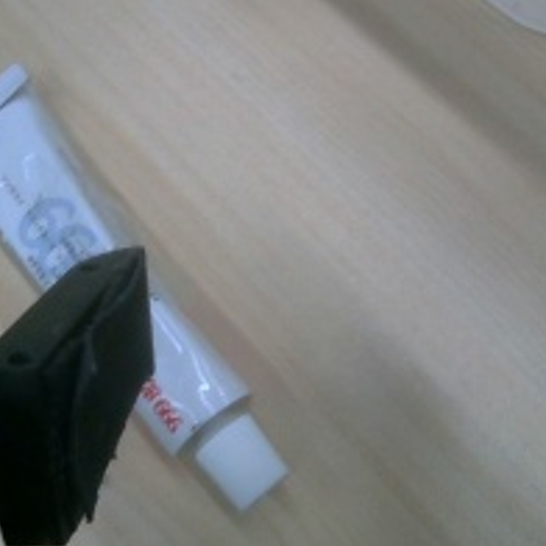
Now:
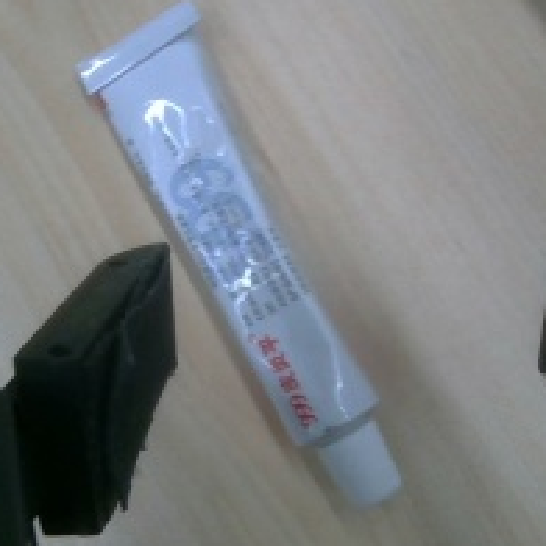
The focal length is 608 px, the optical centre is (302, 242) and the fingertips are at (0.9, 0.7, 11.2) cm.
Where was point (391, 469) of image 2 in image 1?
[273, 458]
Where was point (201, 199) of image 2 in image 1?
[49, 236]
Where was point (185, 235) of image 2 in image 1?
[36, 274]
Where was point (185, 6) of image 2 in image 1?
[14, 69]
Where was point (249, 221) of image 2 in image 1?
[94, 246]
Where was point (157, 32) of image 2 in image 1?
out of view
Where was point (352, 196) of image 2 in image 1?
[204, 211]
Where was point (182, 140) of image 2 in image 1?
[25, 188]
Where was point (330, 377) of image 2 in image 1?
[192, 378]
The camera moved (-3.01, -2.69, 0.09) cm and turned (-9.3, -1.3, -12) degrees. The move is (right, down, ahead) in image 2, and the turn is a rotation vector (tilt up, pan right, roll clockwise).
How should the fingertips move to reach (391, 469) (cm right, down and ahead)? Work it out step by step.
Same point in image 1: (273, 458)
Lens distortion: small
Without the rotation = (273, 458) rotated by (9.3, 1.3, 12) degrees = (255, 344)
Parallax in x = 255 - 391 = -136 px
Pixels from centre = 255 - 302 = -47 px
Depth = (focal length * move right - pixels from centre * move ahead) / parallax = (608 * (-3.01) - (-47) * 0.09) / (-136) = (-1830.08 - (-4.23)) / (-136) = -1825.85 / (-136) = 13.4 cm
Right of the camera = (x - centre x) * depth / focal length = (391 - 302) * 13.4 / 608 = 2.0 cm
Down from the camera = (y - centre y) * depth / focal length = (469 - 242) * 13.4 / 608 = 5.0 cm
From the fingertips = (right, down, depth) - fingertips = (2.0, 5.0, 13.4) - (0.9, 0.7, 11.2) = (1.1, 4.3, 2.2) cm
Would the fingertips close on that exact spot? no
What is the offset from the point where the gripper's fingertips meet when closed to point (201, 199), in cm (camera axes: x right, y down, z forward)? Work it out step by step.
Same point in image 1: (49, 236)
Lens distortion: small
Without the rotation = (49, 236) rotated by (9.3, 1.3, 12) degrees = (77, 85)
Parallax in x = 77 - 201 = -124 px
Pixels from centre = 77 - 302 = -225 px
Depth = (focal length * move right - pixels from centre * move ahead) / parallax = (608 * (-3.01) - (-225) * 0.09) / (-124) = (-1830.08 - (-20.25)) / (-124) = -1809.83 / (-124) = 14.6 cm
Right of the camera = (x - centre x) * depth / focal length = (201 - 302) * 14.6 / 608 = -2.4 cm
Down from the camera = (y - centre y) * depth / focal length = (199 - 242) * 14.6 / 608 = -1.0 cm
From the fingertips = (right, down, depth) - fingertips = (-2.4, -1.0, 14.6) - (0.9, 0.7, 11.2) = (-3.3, -1.7, 3.4) cm
Would the fingertips close on that exact spot? no
